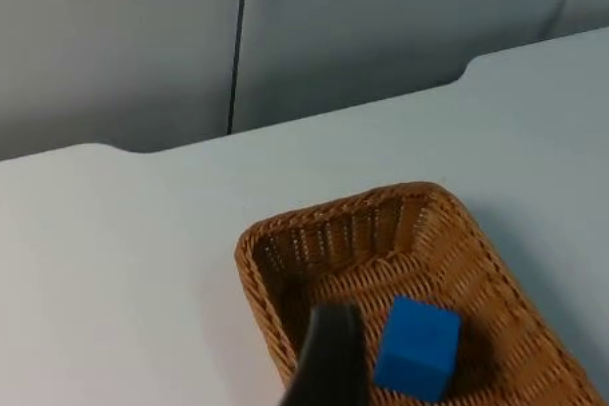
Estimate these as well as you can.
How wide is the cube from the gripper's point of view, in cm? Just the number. 5.2
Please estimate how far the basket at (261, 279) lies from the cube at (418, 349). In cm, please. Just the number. 12.1
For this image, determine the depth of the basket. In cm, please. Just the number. 59.5
